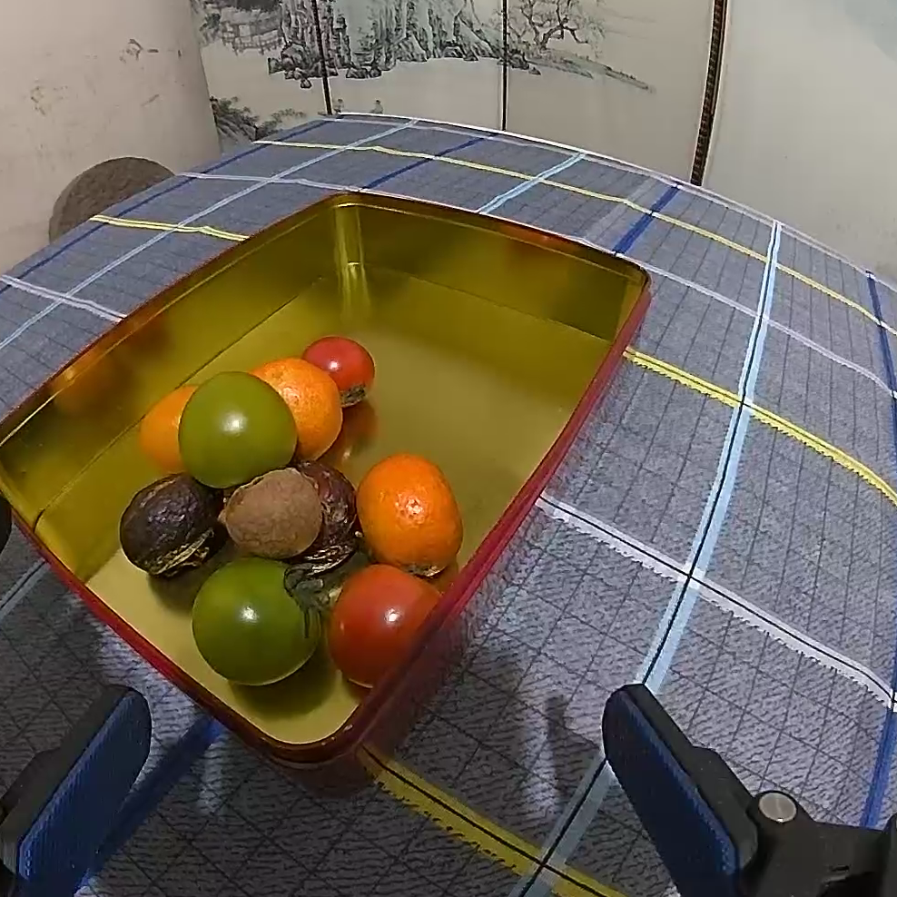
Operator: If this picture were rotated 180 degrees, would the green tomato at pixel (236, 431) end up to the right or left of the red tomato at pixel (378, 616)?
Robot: right
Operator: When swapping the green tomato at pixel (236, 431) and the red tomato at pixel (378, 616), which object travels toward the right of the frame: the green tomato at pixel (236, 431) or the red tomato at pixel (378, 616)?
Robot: the green tomato
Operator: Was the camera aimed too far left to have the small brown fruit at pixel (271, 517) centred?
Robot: no
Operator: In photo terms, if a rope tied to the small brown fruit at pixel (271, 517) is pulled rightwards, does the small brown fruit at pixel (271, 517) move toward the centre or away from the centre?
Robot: toward the centre
